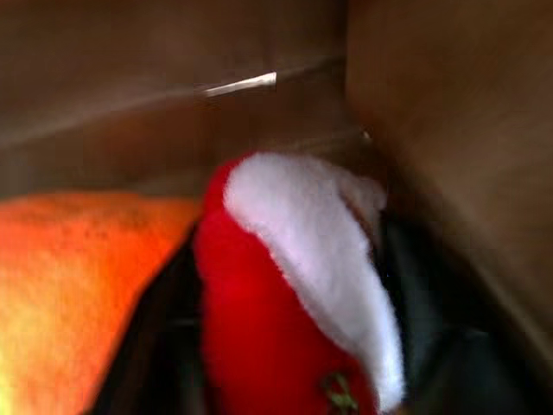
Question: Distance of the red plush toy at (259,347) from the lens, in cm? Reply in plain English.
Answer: The depth of the red plush toy at (259,347) is 6.5 cm.

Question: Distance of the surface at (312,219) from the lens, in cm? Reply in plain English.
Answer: The depth of the surface at (312,219) is 6.9 cm.

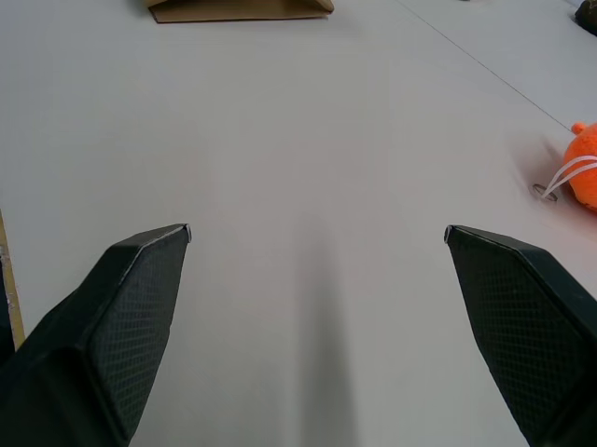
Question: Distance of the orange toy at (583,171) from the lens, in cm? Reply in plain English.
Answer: The depth of the orange toy at (583,171) is 22.4 cm.

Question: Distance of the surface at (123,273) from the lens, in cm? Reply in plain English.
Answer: The depth of the surface at (123,273) is 6.4 cm.

